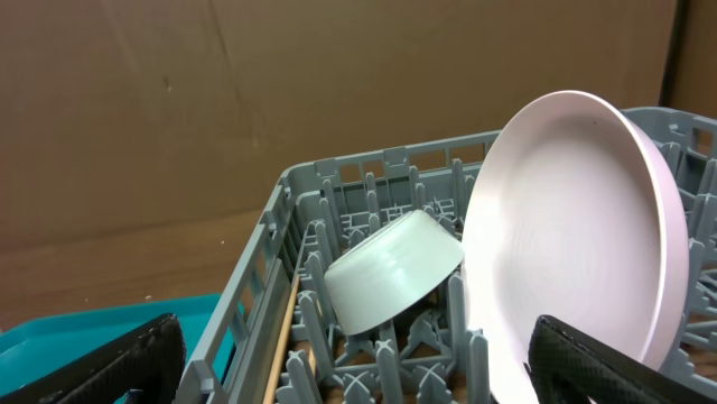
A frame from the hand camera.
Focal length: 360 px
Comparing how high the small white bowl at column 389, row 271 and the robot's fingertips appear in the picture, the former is higher.
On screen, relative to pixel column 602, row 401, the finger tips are higher.
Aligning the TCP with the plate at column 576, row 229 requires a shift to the right.
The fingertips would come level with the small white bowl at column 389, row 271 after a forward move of 13cm.
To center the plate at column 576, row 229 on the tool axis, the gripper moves 13cm right and 3cm down.
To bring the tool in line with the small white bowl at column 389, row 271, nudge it right.
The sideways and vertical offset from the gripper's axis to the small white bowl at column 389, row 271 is 2cm right and 7cm down.
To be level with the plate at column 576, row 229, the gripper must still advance 11cm.
